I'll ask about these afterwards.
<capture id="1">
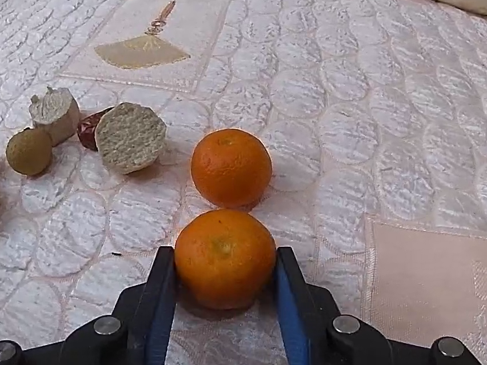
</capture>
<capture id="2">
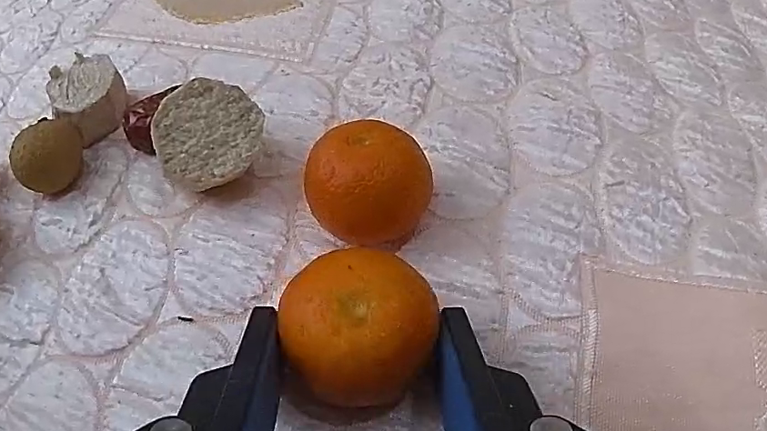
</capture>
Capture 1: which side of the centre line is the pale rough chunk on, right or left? left
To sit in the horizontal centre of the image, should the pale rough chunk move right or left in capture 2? right
